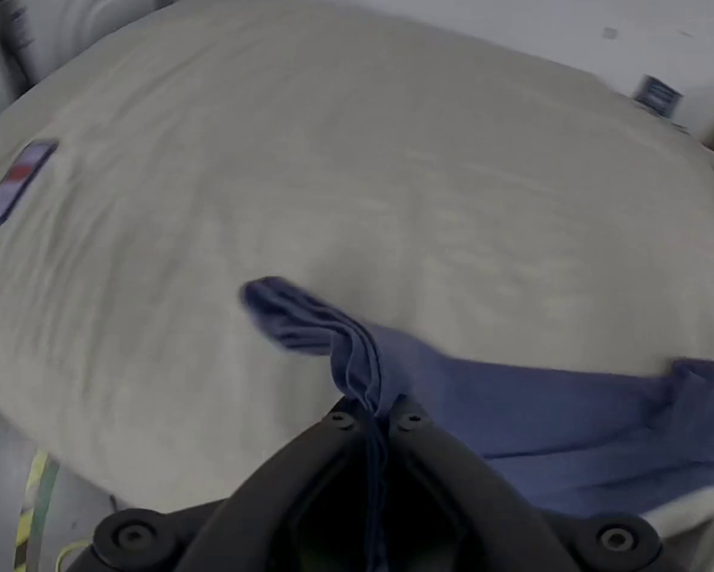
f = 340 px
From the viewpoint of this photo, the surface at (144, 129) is forty centimetres away.
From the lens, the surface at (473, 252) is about thirty-four centimetres away.
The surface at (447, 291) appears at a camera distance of thirty-two centimetres.
